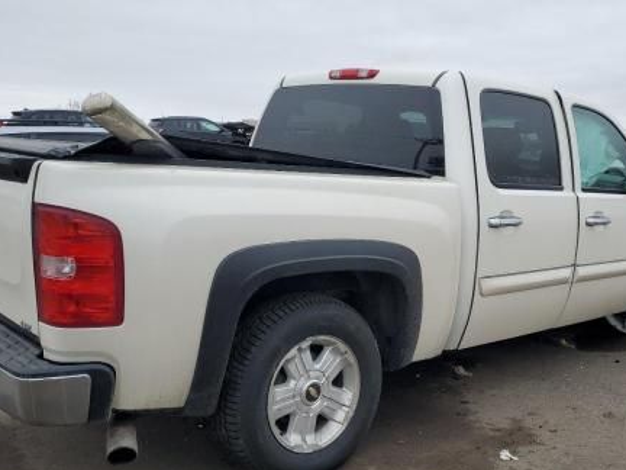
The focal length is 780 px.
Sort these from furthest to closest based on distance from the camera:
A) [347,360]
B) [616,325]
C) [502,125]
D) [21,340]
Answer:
[616,325] → [502,125] → [347,360] → [21,340]

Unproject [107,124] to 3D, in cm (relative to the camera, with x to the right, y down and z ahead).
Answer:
(-68, -37, 266)

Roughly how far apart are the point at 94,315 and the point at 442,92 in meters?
2.14

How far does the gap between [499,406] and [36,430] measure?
98.6 inches

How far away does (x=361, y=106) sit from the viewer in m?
4.30

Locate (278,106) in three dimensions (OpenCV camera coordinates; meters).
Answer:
(-0.21, -0.78, 4.83)

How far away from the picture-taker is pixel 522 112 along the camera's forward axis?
4.34 meters

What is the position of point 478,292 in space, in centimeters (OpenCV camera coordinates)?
(84, 29, 391)

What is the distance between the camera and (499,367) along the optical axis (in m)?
5.07

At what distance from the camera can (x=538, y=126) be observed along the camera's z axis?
14.6 ft

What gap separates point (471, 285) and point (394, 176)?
0.71 m

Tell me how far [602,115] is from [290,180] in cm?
274

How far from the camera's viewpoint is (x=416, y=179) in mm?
3656

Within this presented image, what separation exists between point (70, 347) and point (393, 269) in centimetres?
142

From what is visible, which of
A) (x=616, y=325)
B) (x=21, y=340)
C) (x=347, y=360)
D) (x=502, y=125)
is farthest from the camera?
(x=616, y=325)

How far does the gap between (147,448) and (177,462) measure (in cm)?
23

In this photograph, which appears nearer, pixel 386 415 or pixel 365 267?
pixel 365 267

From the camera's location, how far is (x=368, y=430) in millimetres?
3736

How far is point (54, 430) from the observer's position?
160 inches

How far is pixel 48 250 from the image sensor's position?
8.63 feet

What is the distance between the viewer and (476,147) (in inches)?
154

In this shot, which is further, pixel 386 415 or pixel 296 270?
pixel 386 415
